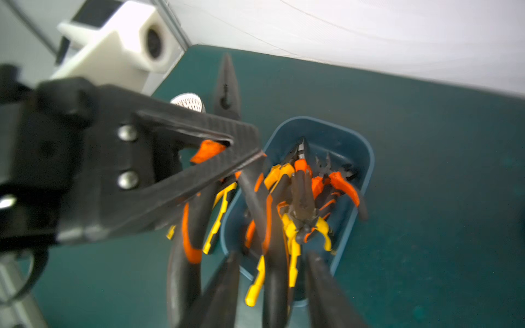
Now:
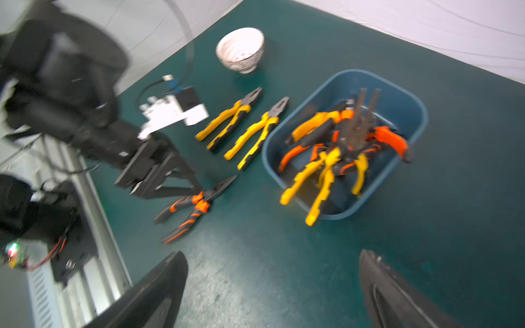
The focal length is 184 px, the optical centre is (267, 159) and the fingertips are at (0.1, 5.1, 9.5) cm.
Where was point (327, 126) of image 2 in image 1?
[284, 182]
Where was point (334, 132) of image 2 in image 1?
[292, 188]
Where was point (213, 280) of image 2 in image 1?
out of view
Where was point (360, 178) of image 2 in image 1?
[327, 238]
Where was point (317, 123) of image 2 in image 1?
[275, 179]
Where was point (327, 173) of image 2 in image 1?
[292, 244]
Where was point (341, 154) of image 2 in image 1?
[298, 228]
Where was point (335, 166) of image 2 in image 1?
[297, 236]
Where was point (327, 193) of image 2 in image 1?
[296, 272]
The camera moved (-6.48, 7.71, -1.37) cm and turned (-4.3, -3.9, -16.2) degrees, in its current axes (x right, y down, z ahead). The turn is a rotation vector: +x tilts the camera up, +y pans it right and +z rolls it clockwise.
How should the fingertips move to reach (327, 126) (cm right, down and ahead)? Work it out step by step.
In image 1: (284, 182)
Lens distortion: small, but non-square pixels can throw off triangulation
Estimated depth ≈ 29.8 cm
Right of the camera ≈ 9.6 cm
Down from the camera ≈ -5.1 cm
Offset = (right, down, depth) − fingertips = (9.6, -5.1, 29.8) − (0.1, 5.1, 9.5) = (9.5, -10.2, 20.3) cm
Would the fingertips close on that exact spot? no
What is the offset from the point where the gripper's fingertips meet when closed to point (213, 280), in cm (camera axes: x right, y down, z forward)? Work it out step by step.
In image 1: out of view, so can't triangulate
Estimated depth ≈ 28.7 cm
Right of the camera ≈ -8.5 cm
Down from the camera ≈ 17.6 cm
Offset = (right, down, depth) − fingertips = (-8.5, 17.6, 28.7) − (0.1, 5.1, 9.5) = (-8.6, 12.5, 19.2) cm
Would the fingertips close on that exact spot? no
